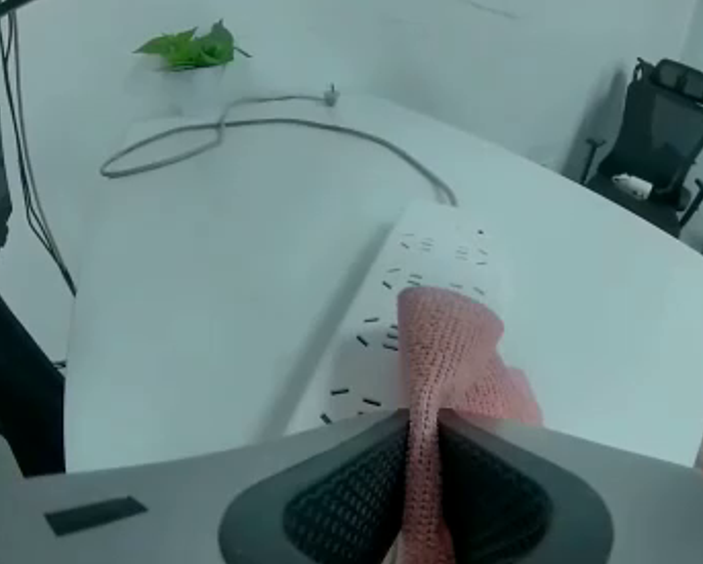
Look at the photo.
is the spot at x=542, y=126 more distant from the lens than the cloth located at x=449, y=374
Answer yes or no.

yes

camera to the spot at x=322, y=101 distance pls

695 mm

Okay, how far behind the spot at x=158, y=218 does the spot at x=673, y=142 sit?

661 mm

Can you measure the cloth located at x=449, y=374 to the spot at x=158, y=218?

329 mm

Where along the depth axis is the spot at x=259, y=163, counting from the camera?

405 mm

Tell me how far into the scene the spot at x=406, y=103 sits, measured from the camera.

886 mm

